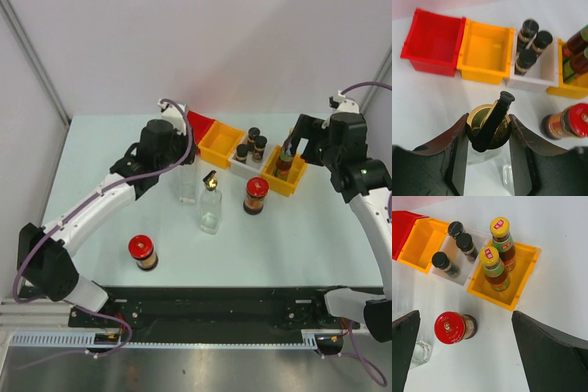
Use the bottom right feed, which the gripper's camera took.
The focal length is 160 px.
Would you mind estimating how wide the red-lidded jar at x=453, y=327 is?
~6.0 cm
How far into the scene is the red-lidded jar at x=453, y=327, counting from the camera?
~32.0 cm
